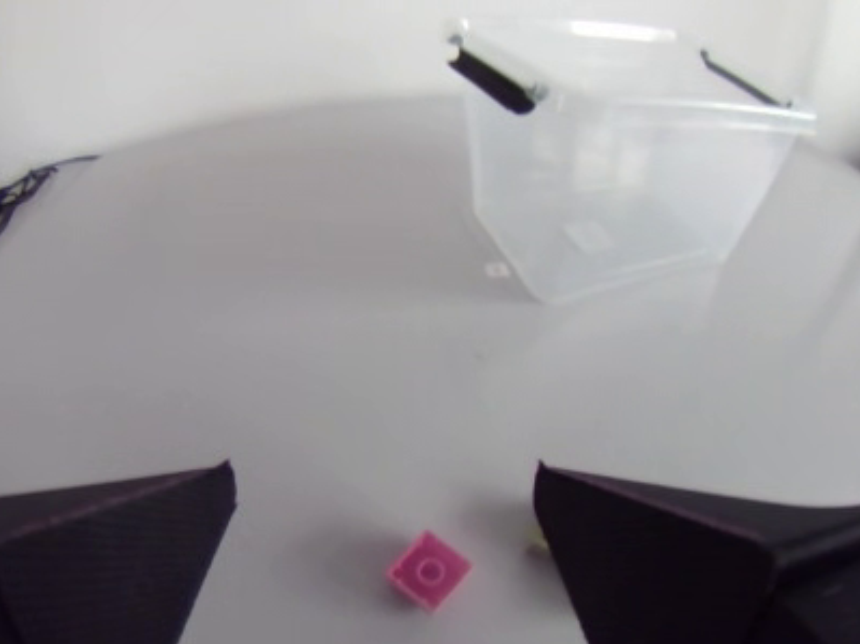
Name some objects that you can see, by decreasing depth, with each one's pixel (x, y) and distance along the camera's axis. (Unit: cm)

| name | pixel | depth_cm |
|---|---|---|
| clear plastic bin | [604, 154] | 24.2 |
| pink toy brick | [430, 569] | 22.4 |

